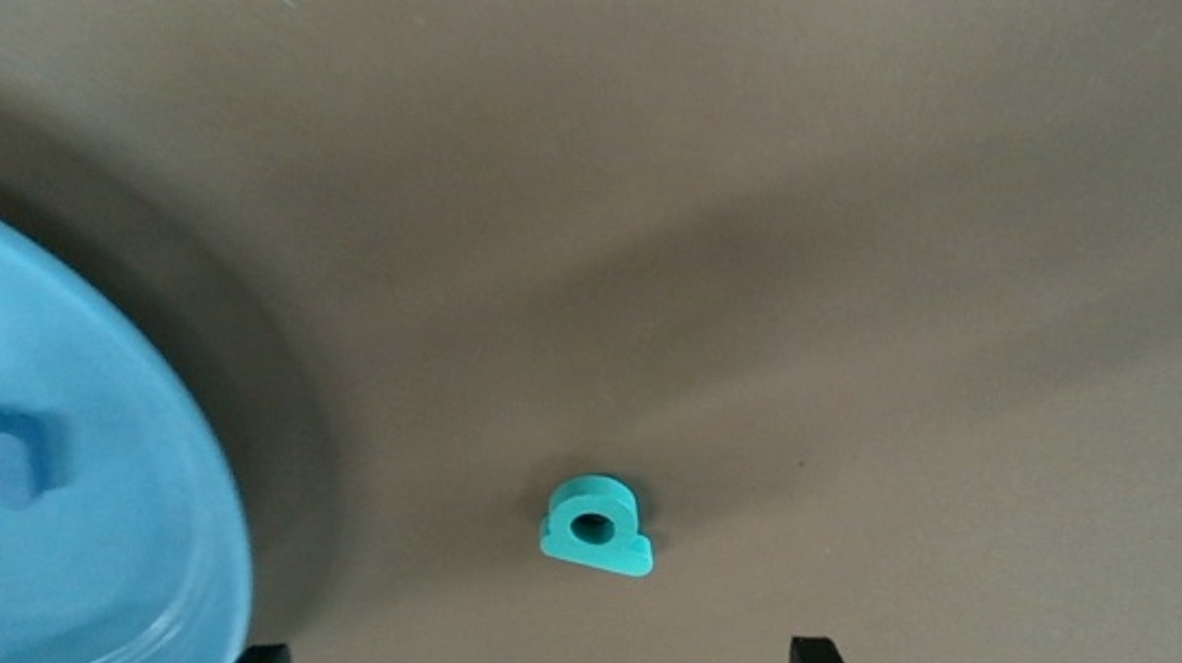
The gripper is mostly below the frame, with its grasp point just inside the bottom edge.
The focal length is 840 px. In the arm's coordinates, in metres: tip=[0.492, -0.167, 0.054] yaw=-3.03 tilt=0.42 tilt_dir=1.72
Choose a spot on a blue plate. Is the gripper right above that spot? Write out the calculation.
Blue plate: at (76, 556)
Spot straight below the gripper: (554, 461)
Offset right in the image ≈ -0.129 m
Offset up in the image ≈ -0.023 m
Image right, in the arm's axes = (cos(yaw), sin(yaw)) = (cos(-3.03), sin(-3.03)) = (-0.994, -0.111)
Image up, in the arm's axes = (-sin(yaw), cos(yaw)) = (0.111, -0.994)
Move = offset right × image right + offset up × image up = -0.129 × (-0.994, -0.111) + (-0.023) × (0.111, -0.994) = (0.126, 0.037) m
New position = tip + move = (0.492, -0.167) + (0.126, 0.037) = (0.618, -0.130) m
Length of the move = √(0.126² + 0.037²) = 0.131 m
Lined up (within 0.02 m)? 0.131 ≥ 0.02, so no
